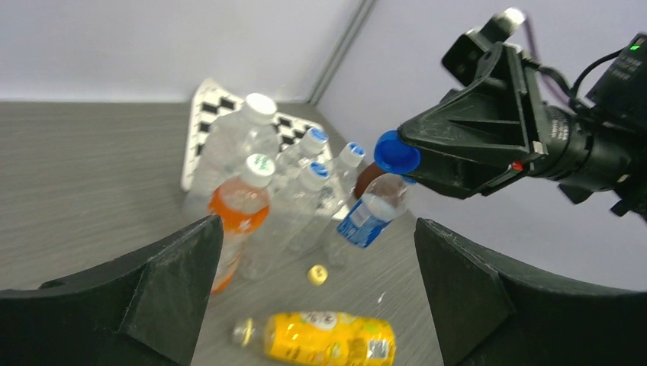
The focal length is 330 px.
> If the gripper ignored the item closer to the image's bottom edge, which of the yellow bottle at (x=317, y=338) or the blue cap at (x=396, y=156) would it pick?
The blue cap.
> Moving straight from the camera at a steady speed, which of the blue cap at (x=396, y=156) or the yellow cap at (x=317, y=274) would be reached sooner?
The blue cap.
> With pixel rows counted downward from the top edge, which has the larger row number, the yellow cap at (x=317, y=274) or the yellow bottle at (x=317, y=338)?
The yellow bottle.
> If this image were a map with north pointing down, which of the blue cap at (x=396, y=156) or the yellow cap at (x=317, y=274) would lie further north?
The yellow cap.
